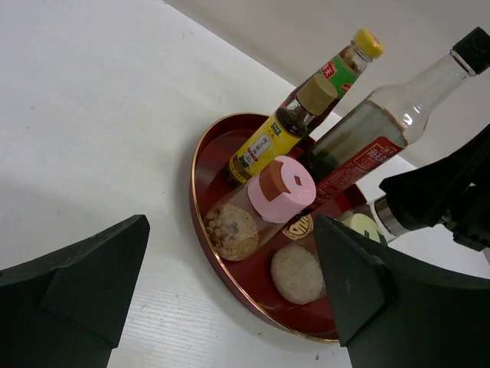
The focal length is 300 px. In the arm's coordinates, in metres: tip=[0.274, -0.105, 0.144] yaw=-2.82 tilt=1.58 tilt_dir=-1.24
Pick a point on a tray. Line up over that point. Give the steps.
Tray: at (247, 279)
Spot straight below the gripper: (141, 300)
Gap right in the picture ~ 0.098 m
Gap up in the picture ~ 0.038 m
Picture right, in the arm's axes = (cos(yaw), sin(yaw)) = (cos(-2.82), sin(-2.82)) = (-0.949, -0.316)
Picture up, in the arm's axes = (-sin(yaw), cos(yaw)) = (0.316, -0.949)
Move = gap right * picture right + gap up * picture up = 0.098 * (-0.949, -0.316) + 0.038 * (0.316, -0.949) = (-0.081, -0.067) m
Goal = tip + move = (0.274, -0.105) + (-0.081, -0.067) = (0.193, -0.172) m
Length of the move = sqrt((-0.081)**2 + (-0.067)**2) = 0.105 m
Lined up to begin with (within 0.02 m)? 0.105 >= 0.02, so no
